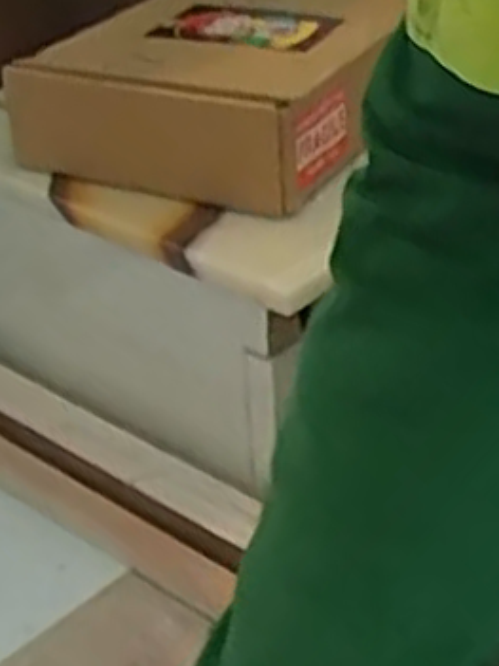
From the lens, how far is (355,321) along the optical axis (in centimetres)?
35.0

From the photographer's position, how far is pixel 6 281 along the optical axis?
91.2 cm

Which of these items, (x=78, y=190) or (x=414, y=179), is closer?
(x=414, y=179)

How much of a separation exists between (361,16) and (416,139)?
0.47 meters

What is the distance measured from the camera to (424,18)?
322 millimetres

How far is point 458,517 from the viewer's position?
0.34 m

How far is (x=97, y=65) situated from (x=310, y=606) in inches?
18.47

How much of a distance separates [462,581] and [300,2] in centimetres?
57.6

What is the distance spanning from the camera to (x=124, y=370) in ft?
2.76

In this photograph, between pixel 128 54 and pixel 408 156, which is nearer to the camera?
pixel 408 156

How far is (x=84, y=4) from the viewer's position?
948mm

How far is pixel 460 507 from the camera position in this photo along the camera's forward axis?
13.43 inches

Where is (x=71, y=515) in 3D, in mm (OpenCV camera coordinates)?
(-110, 111, 755)

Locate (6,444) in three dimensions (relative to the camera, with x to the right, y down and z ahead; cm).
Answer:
(-16.2, 7.3, 81.0)

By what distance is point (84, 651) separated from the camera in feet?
2.22

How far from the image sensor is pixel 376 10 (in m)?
0.79

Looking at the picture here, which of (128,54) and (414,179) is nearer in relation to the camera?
(414,179)

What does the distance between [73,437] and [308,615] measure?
44.5 centimetres

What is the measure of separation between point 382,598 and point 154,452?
42.7 cm

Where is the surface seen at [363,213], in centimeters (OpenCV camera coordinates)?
(3.4, -3.6, 34.7)

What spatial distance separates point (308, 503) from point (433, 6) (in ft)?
0.50
